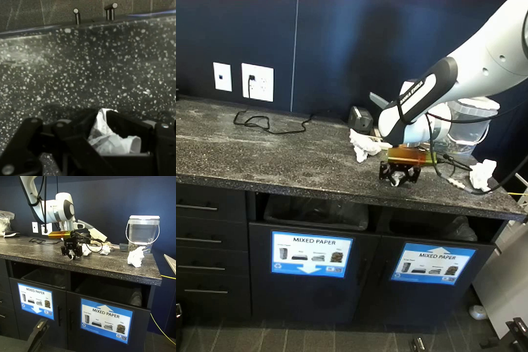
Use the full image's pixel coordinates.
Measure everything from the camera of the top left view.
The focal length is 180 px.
In camera coordinates, the spot at pixel (134, 159) has a depth of 90 mm.
The distance between the lens and the worktop at (55, 73) is 143 mm.
By my estimate, the spot at pixel (106, 60) is 139 mm from the camera.
From the viewpoint of this photo, the spot at pixel (119, 34) is 132 mm away.
Of the spot at pixel (6, 46) and the spot at pixel (12, 144), the camera is closer to the spot at pixel (12, 144).
Along the camera's viewing axis, the spot at pixel (9, 124) is 162 mm out.
